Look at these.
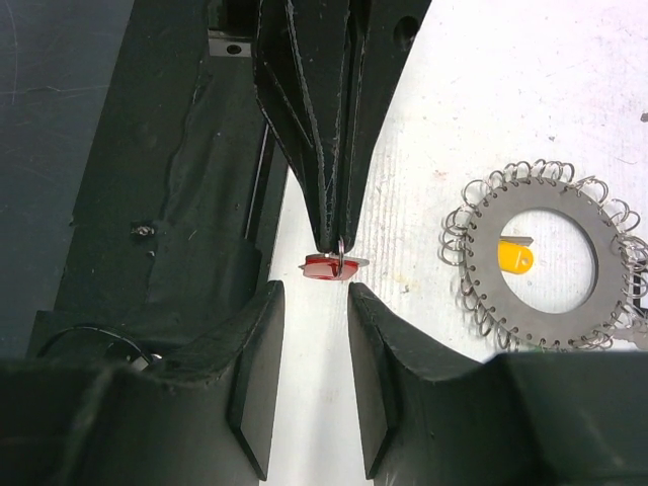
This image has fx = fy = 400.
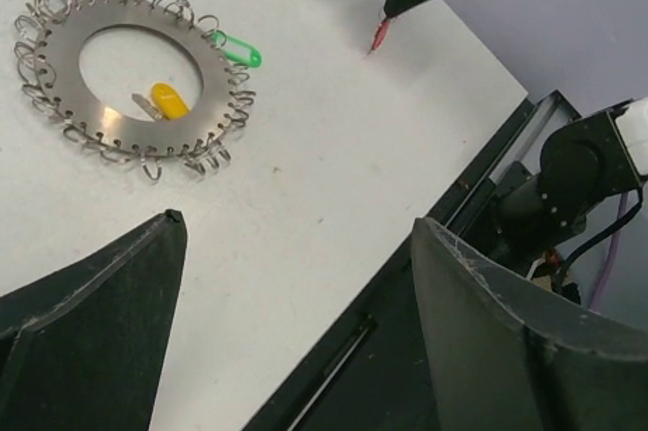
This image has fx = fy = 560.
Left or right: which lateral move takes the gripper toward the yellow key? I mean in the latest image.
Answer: Left.
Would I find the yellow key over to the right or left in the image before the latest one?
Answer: Right.
